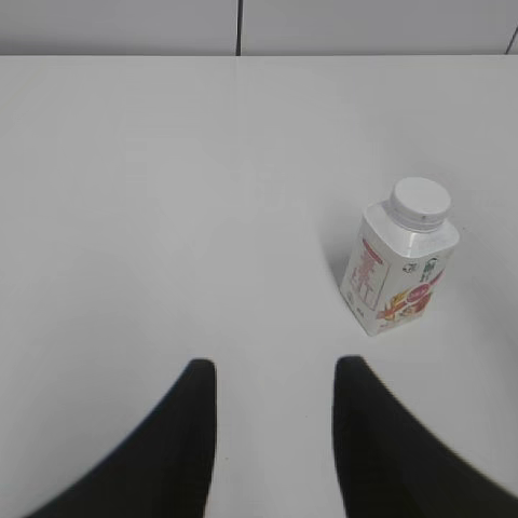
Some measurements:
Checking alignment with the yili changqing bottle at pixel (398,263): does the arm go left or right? right
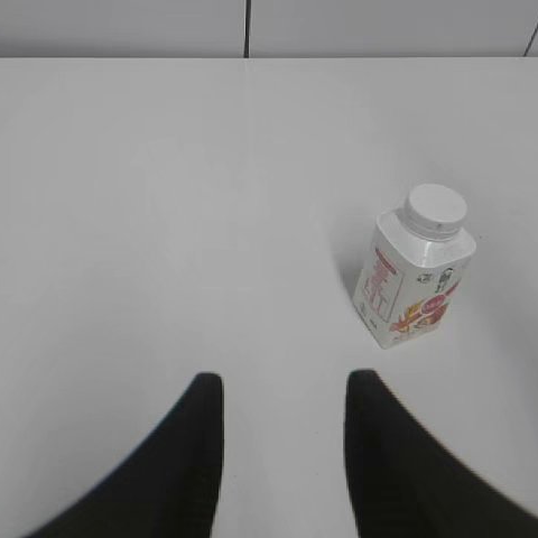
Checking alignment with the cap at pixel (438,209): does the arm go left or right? right
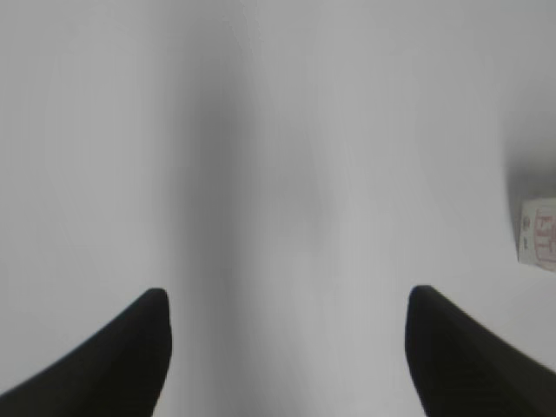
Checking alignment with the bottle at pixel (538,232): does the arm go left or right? right
